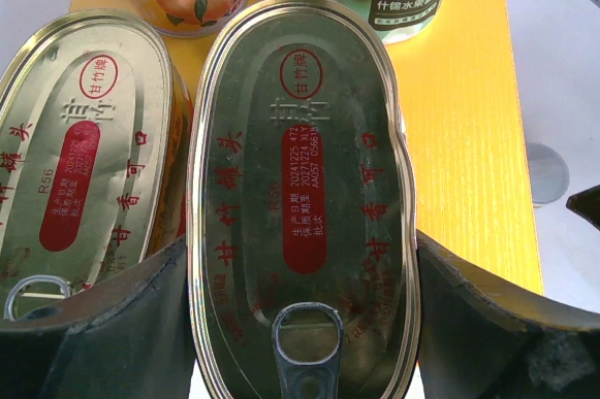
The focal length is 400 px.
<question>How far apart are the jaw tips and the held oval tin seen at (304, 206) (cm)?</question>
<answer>1.7</answer>
